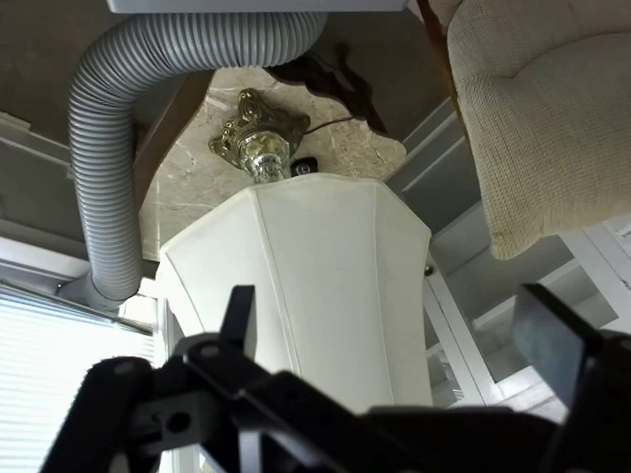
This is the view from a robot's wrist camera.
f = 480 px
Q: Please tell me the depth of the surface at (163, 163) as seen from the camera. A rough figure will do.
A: Depth: 112 centimetres.
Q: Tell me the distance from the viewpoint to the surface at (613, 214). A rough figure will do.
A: About 92 centimetres.
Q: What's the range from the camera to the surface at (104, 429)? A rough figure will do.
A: About 9 centimetres.
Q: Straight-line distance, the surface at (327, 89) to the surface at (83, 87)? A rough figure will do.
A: Looks like 53 centimetres.
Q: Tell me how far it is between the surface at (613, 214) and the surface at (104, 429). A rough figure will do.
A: 103 centimetres
